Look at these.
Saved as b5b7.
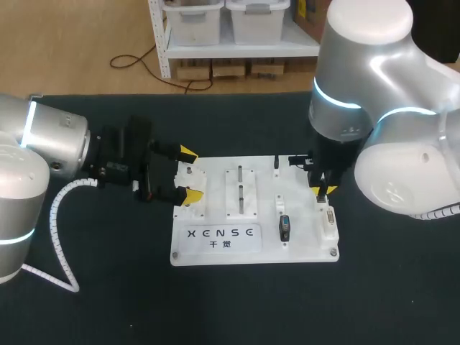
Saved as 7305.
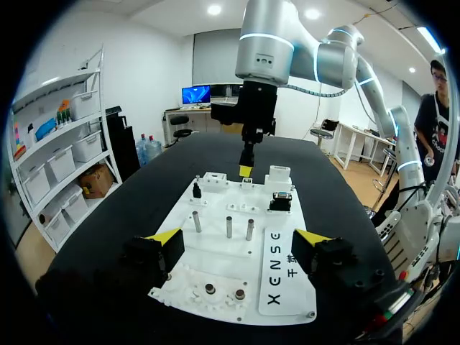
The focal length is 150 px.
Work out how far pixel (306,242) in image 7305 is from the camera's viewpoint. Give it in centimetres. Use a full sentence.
Pixel (306,242) in image 7305 has a depth from the camera of 8.5 centimetres.
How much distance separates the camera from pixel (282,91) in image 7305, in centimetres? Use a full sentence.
The z-distance from the camera to pixel (282,91) in image 7305 is 251.1 centimetres.
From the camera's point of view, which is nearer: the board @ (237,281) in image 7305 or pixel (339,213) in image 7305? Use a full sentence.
Depth-wise, of the board @ (237,281) in image 7305 and pixel (339,213) in image 7305, the nearer is the board @ (237,281) in image 7305.
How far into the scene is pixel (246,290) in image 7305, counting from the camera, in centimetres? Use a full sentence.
The depth of pixel (246,290) in image 7305 is 14.0 centimetres.
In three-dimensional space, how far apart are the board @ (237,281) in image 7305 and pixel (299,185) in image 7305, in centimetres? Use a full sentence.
Taking depth into account, the board @ (237,281) in image 7305 and pixel (299,185) in image 7305 are 28.9 centimetres apart.
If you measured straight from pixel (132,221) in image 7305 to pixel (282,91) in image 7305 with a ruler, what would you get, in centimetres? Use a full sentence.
The estimated distance from pixel (282,91) in image 7305 to pixel (132,221) in image 7305 is 304.9 centimetres.
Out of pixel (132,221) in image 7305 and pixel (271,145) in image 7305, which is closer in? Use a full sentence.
Comparing how far pixel (132,221) in image 7305 and pixel (271,145) in image 7305 are from the camera, the nearer is pixel (132,221) in image 7305.
